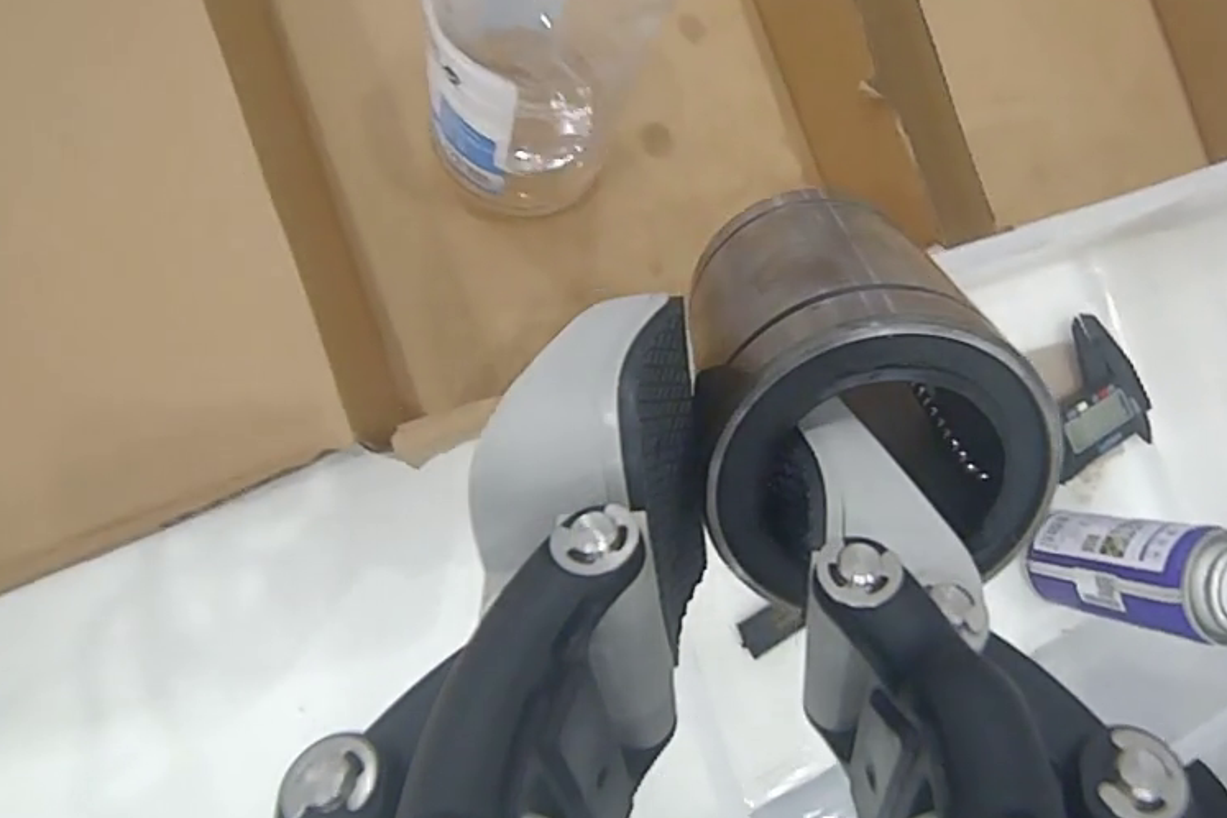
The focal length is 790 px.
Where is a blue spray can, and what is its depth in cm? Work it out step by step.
Pixel: (1185, 580)
Opposite edges: (1157, 630), (1169, 522)
Apparent size = sqrt((1169 - 1157)^2 + (630 - 522)^2) = 109 px
Physical size ≈ 4.1 cm
Distance from the camera = focal length * physical size / apparent size = 790 * 4.1 / 109 = 29.7 cm
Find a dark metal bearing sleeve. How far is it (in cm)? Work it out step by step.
Pixel: (813, 303)
Opposite edges: (696, 407), (1037, 376)
Apparent size = sqrt((1037 - 696)^2 + (407 - 376)^2) = 342 px
Physical size ≈ 5.2 cm
Distance from the camera = focal length * physical size / apparent size = 790 * 5.2 / 342 = 12.0 cm
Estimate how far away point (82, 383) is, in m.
0.228
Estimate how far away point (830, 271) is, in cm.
13.2
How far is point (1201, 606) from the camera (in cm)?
27.6
